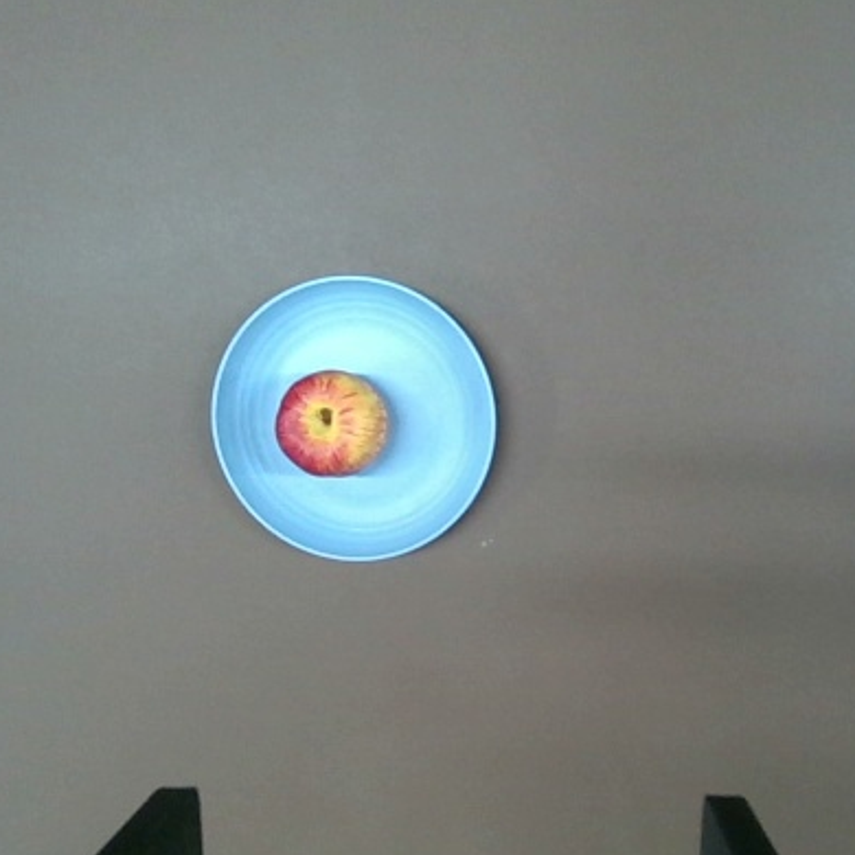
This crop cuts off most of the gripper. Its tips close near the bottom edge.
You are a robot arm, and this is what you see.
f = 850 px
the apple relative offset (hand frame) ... Left 10.5 centimeters; up 9.5 centimeters; forward 40.2 centimeters.
